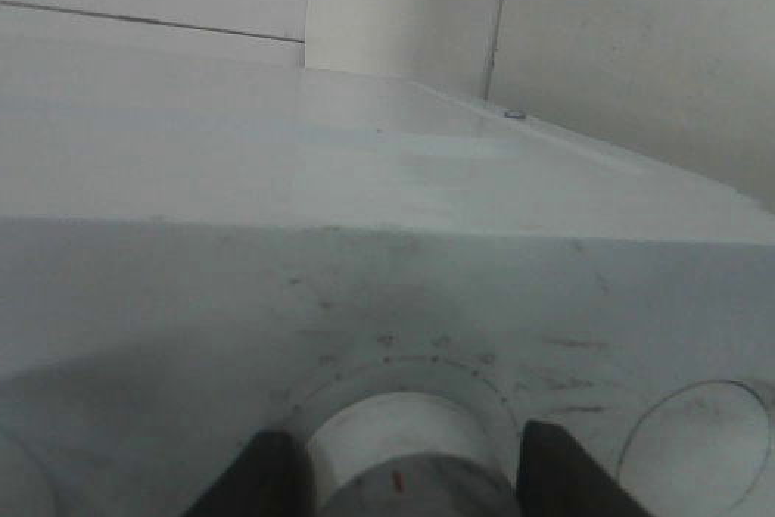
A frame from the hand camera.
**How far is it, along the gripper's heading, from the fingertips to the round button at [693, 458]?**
About 2.5cm.

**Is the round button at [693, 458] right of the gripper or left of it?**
Right.

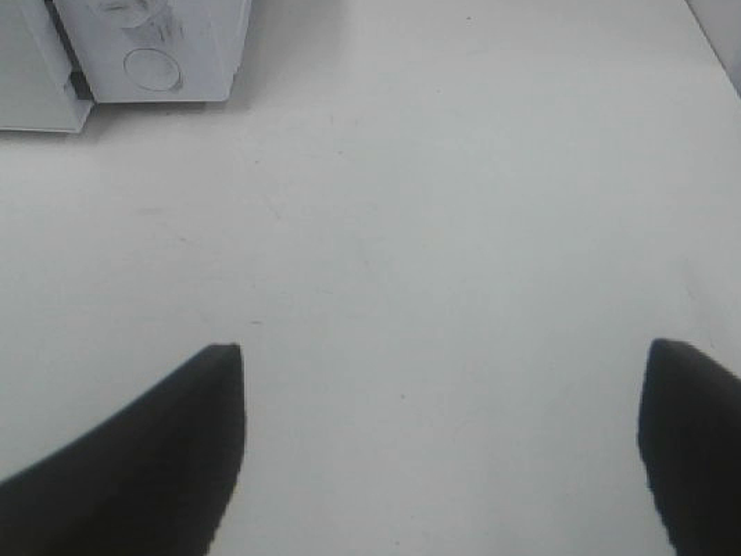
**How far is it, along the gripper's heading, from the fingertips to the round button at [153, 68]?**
About 38.1cm.

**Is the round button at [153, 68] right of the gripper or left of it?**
Left.

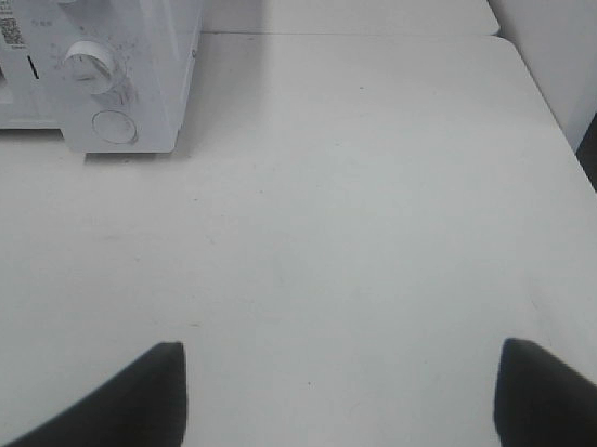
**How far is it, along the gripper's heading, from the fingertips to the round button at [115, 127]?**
About 38.2cm.

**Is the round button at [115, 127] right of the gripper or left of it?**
Left.

